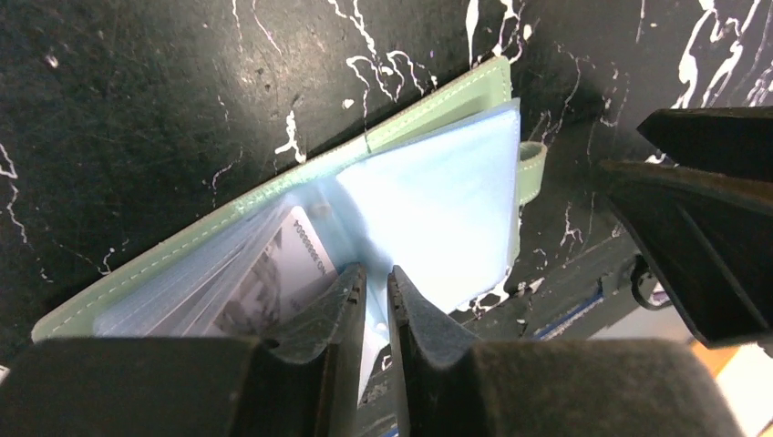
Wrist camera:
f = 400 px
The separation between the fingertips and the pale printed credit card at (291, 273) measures four centimetres.
